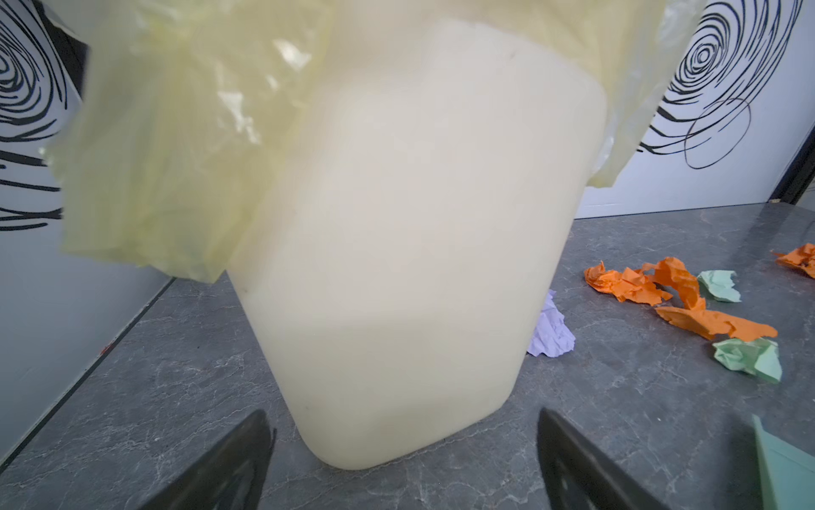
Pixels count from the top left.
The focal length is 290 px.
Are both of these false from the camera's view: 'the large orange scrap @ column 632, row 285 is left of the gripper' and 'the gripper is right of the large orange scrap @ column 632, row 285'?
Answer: Yes
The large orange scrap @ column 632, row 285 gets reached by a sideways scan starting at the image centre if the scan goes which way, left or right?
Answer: Right
